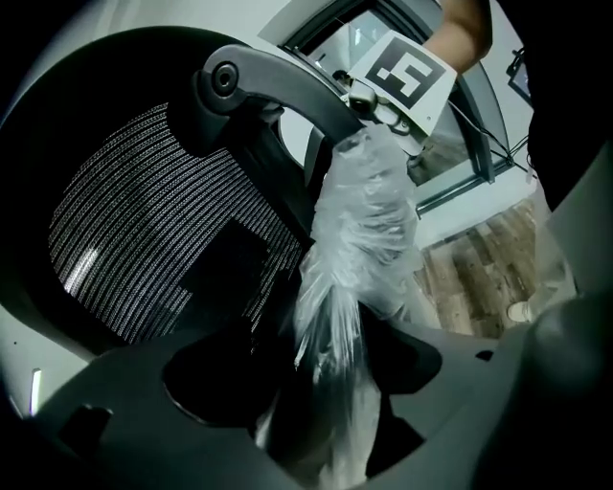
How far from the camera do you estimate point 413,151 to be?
105 mm

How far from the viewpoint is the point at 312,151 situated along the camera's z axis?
16.4cm

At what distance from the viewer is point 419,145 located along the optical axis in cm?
10.0
